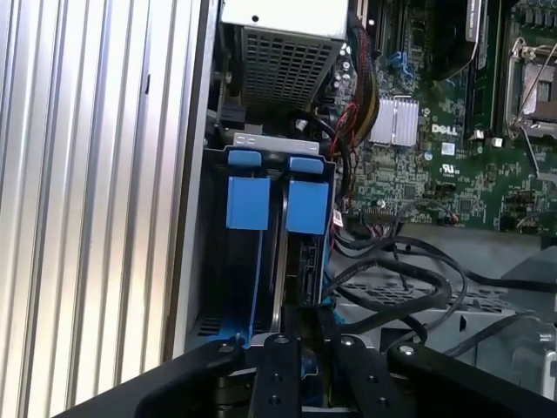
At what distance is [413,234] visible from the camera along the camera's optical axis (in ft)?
1.097

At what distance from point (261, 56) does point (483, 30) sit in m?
0.243

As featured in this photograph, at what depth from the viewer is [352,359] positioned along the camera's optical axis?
9.3 centimetres

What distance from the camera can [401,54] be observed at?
31.1 centimetres

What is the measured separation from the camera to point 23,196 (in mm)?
298

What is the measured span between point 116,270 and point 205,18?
23.5 centimetres

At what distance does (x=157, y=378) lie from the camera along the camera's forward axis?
85mm

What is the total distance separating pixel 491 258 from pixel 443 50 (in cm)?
20.6

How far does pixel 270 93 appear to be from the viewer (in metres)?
0.251

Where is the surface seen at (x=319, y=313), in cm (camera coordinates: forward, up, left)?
(13.4, -3.9, -1.6)

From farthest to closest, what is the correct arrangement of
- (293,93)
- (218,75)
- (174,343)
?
1. (293,93)
2. (218,75)
3. (174,343)

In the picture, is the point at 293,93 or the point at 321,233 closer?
the point at 321,233

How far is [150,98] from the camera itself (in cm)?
31.5

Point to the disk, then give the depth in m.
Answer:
[306, 262], 0.182 m

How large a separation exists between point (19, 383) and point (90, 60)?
11.46 inches

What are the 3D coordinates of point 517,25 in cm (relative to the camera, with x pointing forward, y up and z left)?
(33.7, 18.6, -23.7)

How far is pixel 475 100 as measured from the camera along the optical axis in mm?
321

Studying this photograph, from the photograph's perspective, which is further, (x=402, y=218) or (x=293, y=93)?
(x=402, y=218)
